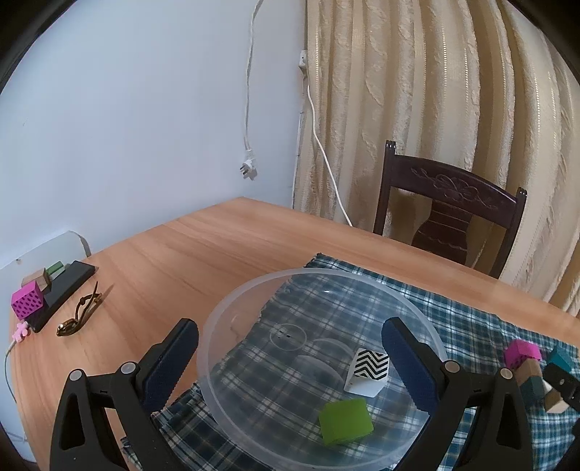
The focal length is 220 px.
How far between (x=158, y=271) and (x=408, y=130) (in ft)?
2.316

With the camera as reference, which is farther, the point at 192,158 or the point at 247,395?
the point at 192,158

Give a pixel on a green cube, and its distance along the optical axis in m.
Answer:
(346, 422), 0.113 m

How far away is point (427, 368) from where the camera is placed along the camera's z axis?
6.3 cm

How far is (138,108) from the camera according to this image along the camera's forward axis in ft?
0.971

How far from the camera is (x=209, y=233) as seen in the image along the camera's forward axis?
406 millimetres

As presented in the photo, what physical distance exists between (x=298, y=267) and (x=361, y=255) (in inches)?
4.78

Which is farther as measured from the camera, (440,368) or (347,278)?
(347,278)

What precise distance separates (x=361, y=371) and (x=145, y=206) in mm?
493

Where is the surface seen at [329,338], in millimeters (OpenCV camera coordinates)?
(39, 85, 216)

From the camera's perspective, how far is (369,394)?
0.153 metres

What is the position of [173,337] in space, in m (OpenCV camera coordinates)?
(-0.050, 0.035, 0.081)

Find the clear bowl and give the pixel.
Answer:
(254, 304)

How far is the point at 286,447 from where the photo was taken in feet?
0.381

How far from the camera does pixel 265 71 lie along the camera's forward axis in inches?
20.17

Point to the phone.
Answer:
(65, 290)

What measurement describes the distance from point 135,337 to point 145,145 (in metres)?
0.383

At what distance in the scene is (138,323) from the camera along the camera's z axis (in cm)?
20.0

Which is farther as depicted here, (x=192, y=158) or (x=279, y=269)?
(x=192, y=158)

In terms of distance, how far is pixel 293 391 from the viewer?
0.529 feet
